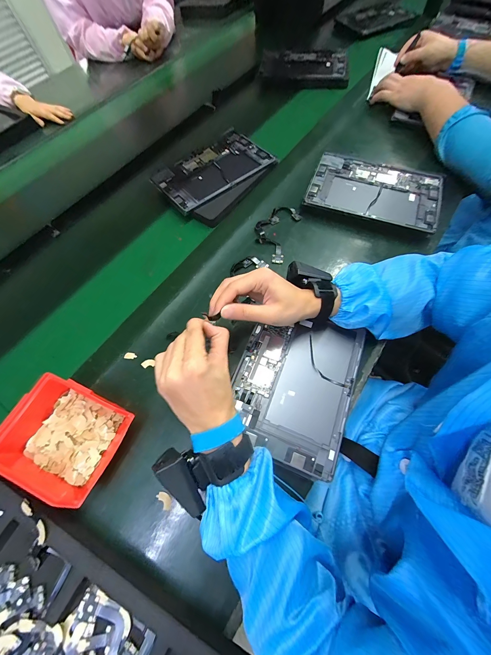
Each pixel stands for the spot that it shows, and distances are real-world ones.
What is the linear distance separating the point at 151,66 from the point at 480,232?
1.18m

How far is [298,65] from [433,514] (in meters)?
1.04

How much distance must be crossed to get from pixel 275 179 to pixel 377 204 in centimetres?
22.2

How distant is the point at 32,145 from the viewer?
2.546 ft

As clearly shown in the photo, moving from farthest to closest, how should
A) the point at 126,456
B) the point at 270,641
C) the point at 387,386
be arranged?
the point at 387,386 → the point at 126,456 → the point at 270,641

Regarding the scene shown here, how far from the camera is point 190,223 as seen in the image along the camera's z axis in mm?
533

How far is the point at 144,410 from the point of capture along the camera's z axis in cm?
39.0

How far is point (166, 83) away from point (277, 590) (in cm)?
141.0

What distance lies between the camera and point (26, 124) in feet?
2.39

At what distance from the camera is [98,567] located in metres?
0.29

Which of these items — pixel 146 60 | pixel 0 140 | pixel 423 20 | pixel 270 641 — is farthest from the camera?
pixel 146 60

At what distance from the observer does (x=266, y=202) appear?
1.783ft

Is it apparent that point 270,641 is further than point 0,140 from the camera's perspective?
No

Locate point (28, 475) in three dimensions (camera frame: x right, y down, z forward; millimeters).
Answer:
(-269, 183, 315)

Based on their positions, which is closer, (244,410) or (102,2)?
(244,410)

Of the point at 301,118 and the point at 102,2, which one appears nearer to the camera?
the point at 301,118

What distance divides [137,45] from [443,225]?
1109mm

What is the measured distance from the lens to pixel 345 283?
14.39 inches

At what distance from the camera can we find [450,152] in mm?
506

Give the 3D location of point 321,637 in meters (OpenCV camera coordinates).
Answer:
(0.068, 0.277, 0.227)

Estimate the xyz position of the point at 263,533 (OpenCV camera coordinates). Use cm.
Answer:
(1.8, 20.0, 24.7)

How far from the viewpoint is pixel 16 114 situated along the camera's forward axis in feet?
2.52
